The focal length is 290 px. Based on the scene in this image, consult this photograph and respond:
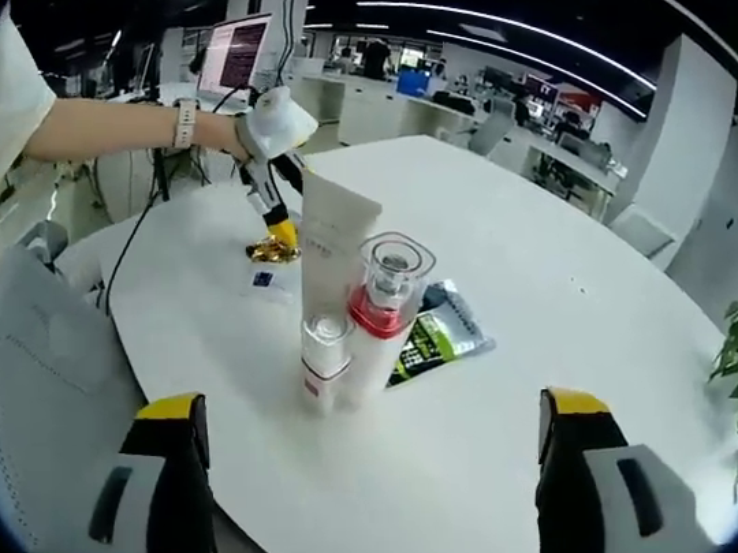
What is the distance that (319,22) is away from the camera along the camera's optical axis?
12.429 ft

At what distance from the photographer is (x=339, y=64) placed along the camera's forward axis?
3.35 m

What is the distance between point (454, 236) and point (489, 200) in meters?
0.26

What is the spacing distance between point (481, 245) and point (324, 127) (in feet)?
11.35

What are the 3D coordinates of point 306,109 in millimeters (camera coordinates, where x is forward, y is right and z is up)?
(3124, -786, 2078)

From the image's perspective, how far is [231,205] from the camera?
467 mm

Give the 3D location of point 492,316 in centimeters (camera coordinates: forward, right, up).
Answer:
(36.6, 16.8, -5.5)

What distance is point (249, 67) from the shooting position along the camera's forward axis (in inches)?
18.66

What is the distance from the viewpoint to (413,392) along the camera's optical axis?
0.27m

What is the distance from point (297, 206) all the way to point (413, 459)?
43.0 cm

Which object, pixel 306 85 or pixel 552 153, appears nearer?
pixel 552 153

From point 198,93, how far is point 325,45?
5.05 meters

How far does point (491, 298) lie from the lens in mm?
393

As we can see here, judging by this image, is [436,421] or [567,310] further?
[567,310]

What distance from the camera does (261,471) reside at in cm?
18.7

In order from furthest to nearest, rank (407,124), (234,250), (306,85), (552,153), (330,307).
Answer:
(306,85) > (407,124) > (552,153) > (234,250) > (330,307)

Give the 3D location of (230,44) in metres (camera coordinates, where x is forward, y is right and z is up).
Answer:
(0.485, -0.353, 0.580)

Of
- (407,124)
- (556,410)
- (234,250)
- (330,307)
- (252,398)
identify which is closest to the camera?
(556,410)

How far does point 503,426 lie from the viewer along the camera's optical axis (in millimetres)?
247

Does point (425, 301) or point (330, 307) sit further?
point (425, 301)

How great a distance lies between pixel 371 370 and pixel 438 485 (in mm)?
129

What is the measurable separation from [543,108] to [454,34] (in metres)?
2.15

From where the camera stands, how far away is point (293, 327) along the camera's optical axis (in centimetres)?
30.5
